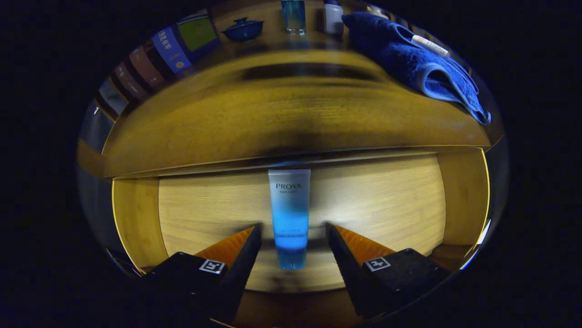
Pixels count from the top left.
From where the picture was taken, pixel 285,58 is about 123 millimeters away.
